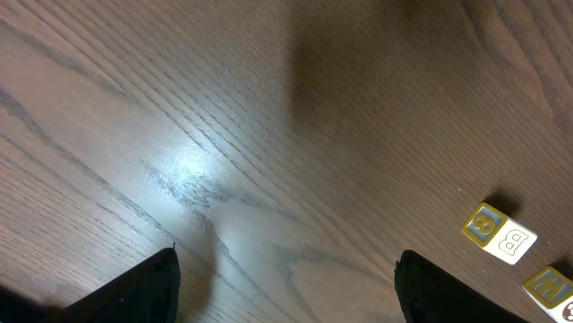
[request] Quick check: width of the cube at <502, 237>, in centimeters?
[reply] 2.8
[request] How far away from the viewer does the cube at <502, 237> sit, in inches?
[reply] 8.2
